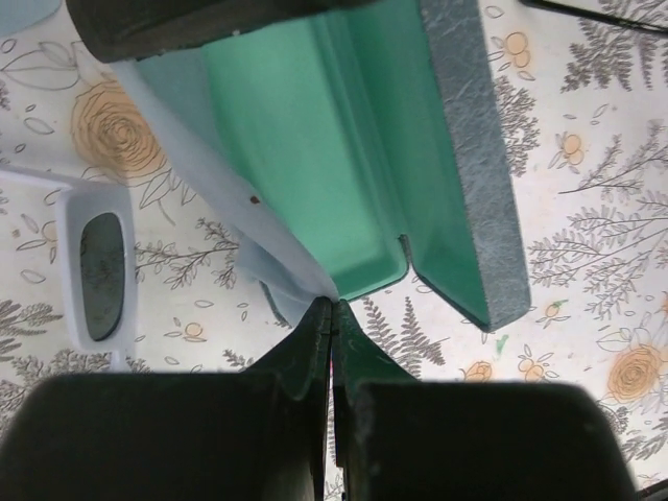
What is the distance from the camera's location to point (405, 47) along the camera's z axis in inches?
4.42

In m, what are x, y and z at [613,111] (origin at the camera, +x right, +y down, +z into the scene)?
(0.144, -0.074, 0.209)

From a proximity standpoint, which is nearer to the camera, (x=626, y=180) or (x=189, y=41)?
(x=189, y=41)

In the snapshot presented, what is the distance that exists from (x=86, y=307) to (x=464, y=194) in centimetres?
13.4

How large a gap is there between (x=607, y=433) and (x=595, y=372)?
10.88 inches

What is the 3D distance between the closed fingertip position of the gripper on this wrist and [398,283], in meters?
0.070

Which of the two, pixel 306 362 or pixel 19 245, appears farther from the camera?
pixel 19 245

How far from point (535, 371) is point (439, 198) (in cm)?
17.1

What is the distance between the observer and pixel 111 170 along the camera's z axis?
0.168m

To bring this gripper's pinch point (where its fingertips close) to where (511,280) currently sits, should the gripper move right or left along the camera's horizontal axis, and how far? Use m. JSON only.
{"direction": "right", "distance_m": 0.055}

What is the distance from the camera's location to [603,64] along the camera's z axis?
0.201 meters

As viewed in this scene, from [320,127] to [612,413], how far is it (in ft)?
0.883

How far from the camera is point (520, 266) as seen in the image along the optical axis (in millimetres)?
123

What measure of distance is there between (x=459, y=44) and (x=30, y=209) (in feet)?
0.565

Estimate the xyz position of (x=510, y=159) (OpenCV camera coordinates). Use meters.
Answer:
(0.088, -0.048, 0.204)

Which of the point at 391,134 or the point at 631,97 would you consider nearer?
the point at 391,134

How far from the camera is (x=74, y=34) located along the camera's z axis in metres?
0.152

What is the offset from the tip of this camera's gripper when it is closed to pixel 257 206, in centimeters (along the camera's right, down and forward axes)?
(-2.7, -3.7, 0.4)

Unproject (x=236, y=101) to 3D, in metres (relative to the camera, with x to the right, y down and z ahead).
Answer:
(-0.042, -0.064, 0.170)

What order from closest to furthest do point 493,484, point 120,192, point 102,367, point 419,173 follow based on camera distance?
1. point 493,484
2. point 419,173
3. point 120,192
4. point 102,367

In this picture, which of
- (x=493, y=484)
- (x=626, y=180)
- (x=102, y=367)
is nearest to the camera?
(x=493, y=484)

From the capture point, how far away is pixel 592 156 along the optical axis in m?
0.213

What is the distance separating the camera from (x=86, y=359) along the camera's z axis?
187mm

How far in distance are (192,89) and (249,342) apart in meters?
0.118

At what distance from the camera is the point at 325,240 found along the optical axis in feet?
0.640

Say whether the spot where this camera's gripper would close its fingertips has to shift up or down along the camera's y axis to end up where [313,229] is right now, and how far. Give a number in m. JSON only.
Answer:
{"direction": "up", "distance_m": 0.031}

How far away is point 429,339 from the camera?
0.734 feet
